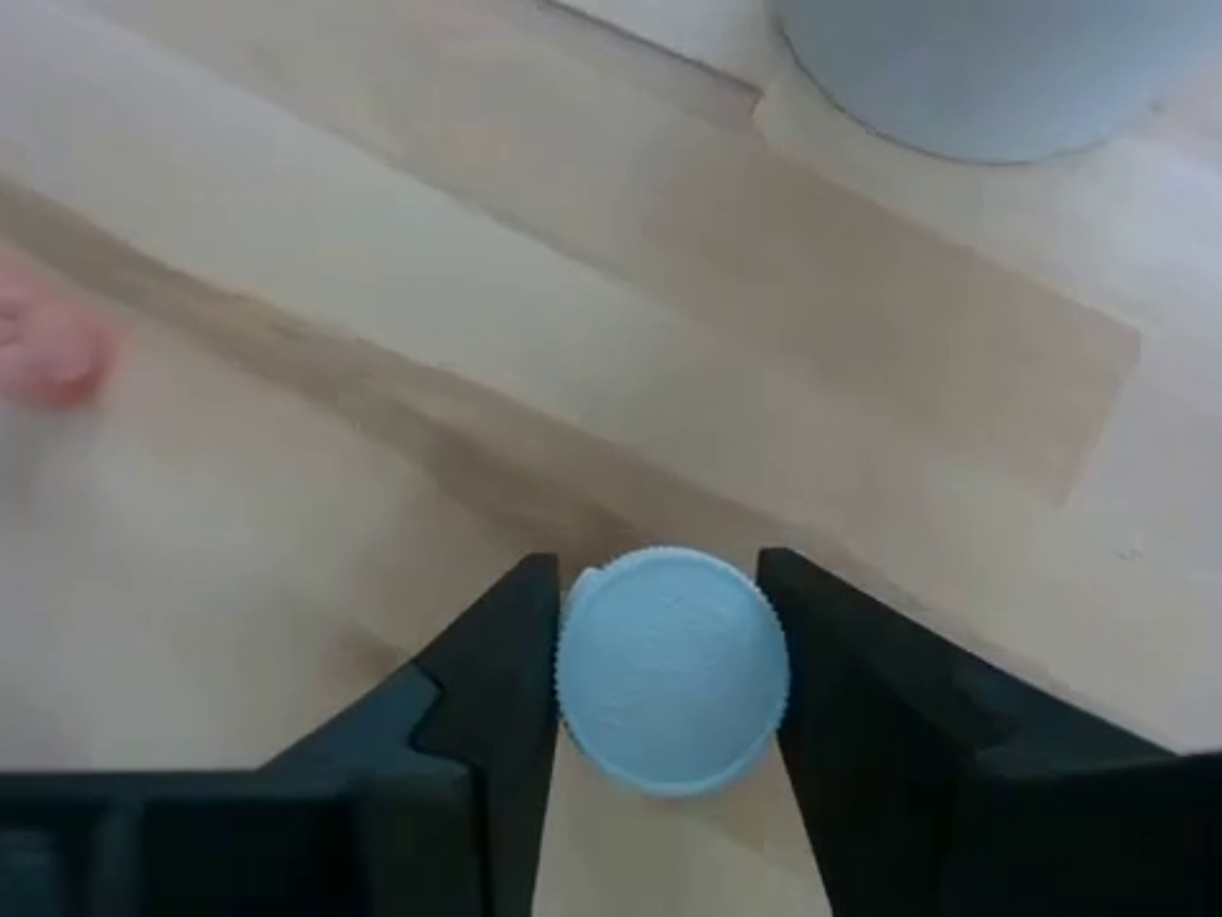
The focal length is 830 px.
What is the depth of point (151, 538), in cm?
17.1
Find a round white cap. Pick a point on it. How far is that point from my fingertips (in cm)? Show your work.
Where the fingertips would meet: pixel (678, 594), depth ≈ 10.9 cm
Round white cap: pixel (670, 668), depth ≈ 8.9 cm
Forward = object depth - fingertip depth = 8.9 - 10.9 = -2.0 cm
Right of the fingertips ≈ -0.3 cm
Down from the fingertips ≈ 0.5 cm
Distance = √(forward² + right² + down²) = √((-2.0)² + (-0.3)² + 0.5²) = 2.1 cm
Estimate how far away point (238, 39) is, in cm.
19.7
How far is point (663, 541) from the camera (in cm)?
16.8
